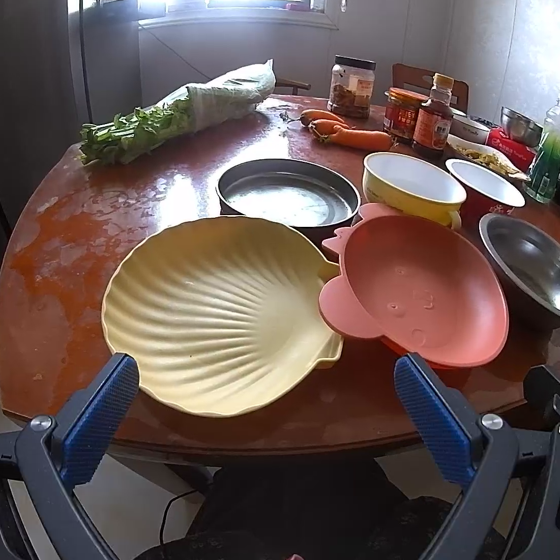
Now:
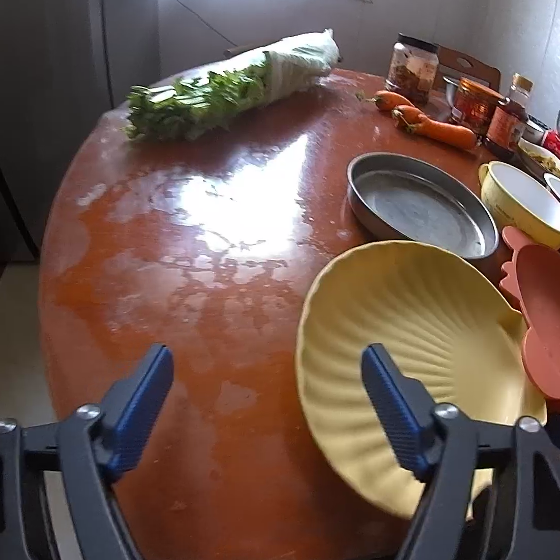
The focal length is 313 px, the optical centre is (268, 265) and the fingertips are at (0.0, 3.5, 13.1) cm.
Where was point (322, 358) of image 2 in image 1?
[129, 301]
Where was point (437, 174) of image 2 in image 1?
[319, 171]
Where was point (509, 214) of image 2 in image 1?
[377, 193]
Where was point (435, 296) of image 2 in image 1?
[262, 259]
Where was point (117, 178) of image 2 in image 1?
[67, 193]
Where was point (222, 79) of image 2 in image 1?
[144, 114]
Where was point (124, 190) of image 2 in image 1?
[68, 200]
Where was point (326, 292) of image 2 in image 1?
[139, 258]
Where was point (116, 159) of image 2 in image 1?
[70, 180]
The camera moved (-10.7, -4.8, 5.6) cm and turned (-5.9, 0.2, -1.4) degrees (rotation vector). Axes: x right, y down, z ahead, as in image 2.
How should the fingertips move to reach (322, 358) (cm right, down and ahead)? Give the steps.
In image 1: (129, 301)
Lens distortion: small
With the camera's turn undone = (129, 301) rotated by (5.9, -0.2, 1.4) degrees = (128, 265)
Parallax in x = 128 - 322 = -194 px
Pixels from centre = 128 - 268 = -140 px
Depth = (focal length * move right - pixels from centre * move ahead) / parallax = (313 * (-10.7) - (-140) * 5.6) / (-194) = (-3349.1 - (-784)) / (-194) = -2565.1 / (-194) = 13.2 cm
Right of the camera: about 2.4 cm
Down from the camera: about 4.1 cm
From the fingertips = (right, down, depth) - fingertips = (2.4, 4.1, 13.2) - (0.0, 3.5, 13.1) = (2.4, 0.6, 0.1) cm
Between the fingers? maybe
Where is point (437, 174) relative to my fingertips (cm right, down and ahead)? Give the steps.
In image 1: (319, 171)
Lens distortion: too large to triangulate
Depth: about 26.6 cm
Right of the camera: about 16.5 cm
Down from the camera: about -8.9 cm
From the fingertips = (right, down, depth) - fingertips = (16.5, -8.9, 26.6) - (0.0, 3.5, 13.1) = (16.5, -12.4, 13.5) cm
Between the fingers? no
